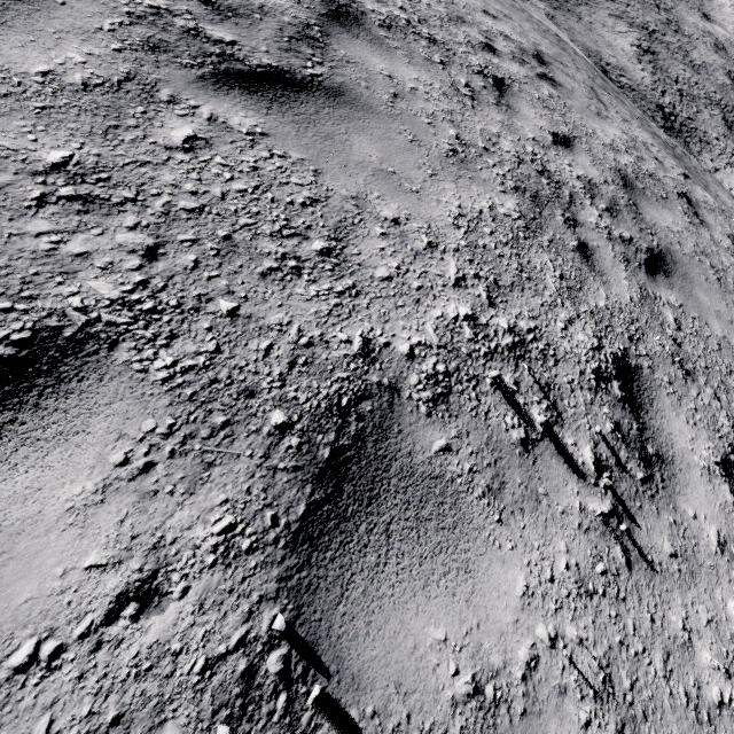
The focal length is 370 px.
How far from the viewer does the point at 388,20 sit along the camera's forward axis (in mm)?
3855

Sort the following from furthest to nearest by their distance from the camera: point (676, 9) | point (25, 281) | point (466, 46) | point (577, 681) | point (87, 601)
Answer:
point (676, 9), point (466, 46), point (577, 681), point (25, 281), point (87, 601)

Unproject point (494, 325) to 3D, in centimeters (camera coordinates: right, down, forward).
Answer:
(76, -25, 219)

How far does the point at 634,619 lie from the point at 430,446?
1.19 meters

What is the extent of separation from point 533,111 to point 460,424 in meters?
4.85

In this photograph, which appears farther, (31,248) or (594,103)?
(594,103)

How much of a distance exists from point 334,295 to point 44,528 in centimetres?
130

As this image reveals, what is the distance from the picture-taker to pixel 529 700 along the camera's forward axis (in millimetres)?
1271

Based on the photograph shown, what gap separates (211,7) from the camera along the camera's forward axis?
247 cm

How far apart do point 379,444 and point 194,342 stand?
2.65 ft

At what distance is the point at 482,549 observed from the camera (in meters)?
1.46

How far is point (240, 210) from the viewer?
1756 mm

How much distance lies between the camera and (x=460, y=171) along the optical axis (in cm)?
297

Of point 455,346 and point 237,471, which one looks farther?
point 455,346

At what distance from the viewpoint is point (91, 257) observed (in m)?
1.34

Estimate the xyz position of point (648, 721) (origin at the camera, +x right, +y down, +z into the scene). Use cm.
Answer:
(109, 138, 143)

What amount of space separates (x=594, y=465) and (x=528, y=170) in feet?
9.78

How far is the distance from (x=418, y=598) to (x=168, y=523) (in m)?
0.85

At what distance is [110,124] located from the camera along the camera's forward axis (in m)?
1.65

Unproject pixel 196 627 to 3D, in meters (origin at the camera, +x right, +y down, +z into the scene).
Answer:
(-0.46, 0.70, 0.99)

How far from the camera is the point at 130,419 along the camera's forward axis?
1.15 m

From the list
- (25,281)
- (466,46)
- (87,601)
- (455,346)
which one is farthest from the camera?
(466,46)

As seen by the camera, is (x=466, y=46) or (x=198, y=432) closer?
(x=198, y=432)
